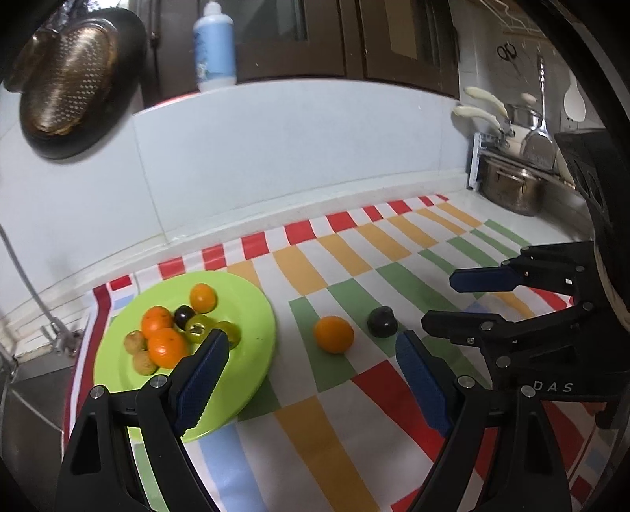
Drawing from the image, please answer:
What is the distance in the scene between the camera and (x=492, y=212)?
0.422m

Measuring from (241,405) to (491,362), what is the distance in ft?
0.530

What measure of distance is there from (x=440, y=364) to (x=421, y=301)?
0.181 metres

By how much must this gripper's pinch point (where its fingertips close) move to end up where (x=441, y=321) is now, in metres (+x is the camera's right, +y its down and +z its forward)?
(0.076, -0.003, -0.006)

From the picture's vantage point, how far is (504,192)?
429mm

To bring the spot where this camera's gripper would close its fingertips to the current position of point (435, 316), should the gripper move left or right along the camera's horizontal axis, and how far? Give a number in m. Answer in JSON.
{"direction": "right", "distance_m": 0.073}

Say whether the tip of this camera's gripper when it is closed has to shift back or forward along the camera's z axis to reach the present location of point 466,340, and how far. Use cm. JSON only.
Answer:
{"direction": "back", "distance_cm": 2.4}

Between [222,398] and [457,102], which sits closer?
[222,398]

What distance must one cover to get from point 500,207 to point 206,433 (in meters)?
0.682

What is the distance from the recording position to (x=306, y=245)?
358 millimetres

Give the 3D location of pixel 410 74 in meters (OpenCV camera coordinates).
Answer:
(0.224, -0.442, 0.388)

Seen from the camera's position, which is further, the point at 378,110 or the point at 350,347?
the point at 378,110

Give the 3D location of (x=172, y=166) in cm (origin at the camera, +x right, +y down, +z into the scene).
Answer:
(-19.1, -13.7, 27.0)

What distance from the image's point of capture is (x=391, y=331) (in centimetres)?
20.7

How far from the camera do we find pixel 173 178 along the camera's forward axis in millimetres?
278

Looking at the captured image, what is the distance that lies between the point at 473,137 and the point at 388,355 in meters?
0.593

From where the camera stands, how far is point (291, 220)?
380mm

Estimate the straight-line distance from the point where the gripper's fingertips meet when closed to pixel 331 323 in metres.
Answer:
0.076

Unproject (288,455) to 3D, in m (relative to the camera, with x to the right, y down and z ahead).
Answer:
(-0.017, 0.135, 0.134)

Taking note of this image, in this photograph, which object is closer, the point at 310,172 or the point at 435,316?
the point at 435,316

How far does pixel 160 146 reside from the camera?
0.247m

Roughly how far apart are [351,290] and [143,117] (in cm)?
35.0

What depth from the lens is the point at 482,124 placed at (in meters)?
0.471

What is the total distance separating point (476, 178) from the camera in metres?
0.508

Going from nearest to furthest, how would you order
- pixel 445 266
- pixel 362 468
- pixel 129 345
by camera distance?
pixel 362 468, pixel 129 345, pixel 445 266

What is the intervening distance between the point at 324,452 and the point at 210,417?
8.8 cm

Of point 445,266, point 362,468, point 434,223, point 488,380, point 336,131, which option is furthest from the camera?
point 434,223
